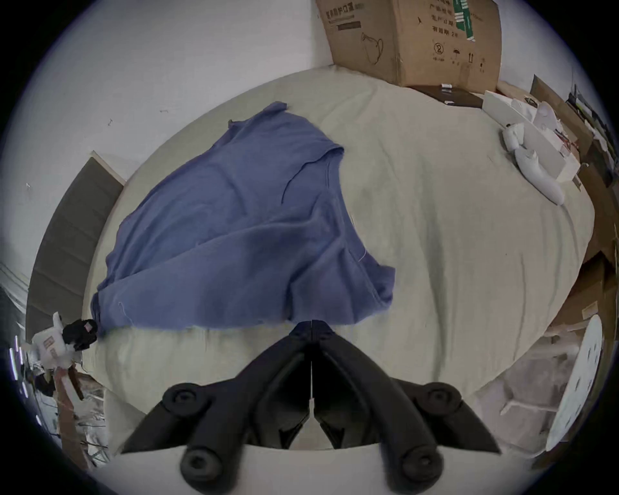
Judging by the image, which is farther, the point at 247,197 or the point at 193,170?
the point at 193,170

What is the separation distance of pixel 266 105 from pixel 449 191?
0.52 meters

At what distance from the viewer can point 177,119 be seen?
666 millimetres

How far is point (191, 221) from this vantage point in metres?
0.24

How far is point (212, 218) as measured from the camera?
232mm

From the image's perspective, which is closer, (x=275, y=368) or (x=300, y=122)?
(x=275, y=368)

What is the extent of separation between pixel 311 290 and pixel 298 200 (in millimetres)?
109

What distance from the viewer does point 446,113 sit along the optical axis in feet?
0.78

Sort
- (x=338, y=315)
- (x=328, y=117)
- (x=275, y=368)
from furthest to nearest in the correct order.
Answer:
1. (x=328, y=117)
2. (x=338, y=315)
3. (x=275, y=368)

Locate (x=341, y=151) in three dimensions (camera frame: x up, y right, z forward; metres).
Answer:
(0.136, 0.045, 0.233)

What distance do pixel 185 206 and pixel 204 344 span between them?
0.23 m

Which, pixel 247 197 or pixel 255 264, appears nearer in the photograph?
pixel 255 264

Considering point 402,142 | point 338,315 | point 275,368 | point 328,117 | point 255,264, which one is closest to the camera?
point 275,368

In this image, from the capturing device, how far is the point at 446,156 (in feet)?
0.62

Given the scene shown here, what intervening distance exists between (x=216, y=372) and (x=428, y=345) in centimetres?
20.2

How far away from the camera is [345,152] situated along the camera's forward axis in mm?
232

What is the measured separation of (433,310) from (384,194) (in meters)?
0.13

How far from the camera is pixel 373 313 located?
0.452 ft

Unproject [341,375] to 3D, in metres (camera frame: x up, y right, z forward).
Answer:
(-0.051, 0.013, 0.060)

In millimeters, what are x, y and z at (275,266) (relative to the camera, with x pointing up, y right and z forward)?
(-17, -31, 168)

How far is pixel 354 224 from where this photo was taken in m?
0.18

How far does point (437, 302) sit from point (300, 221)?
154 millimetres

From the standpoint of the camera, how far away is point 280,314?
0.15 metres
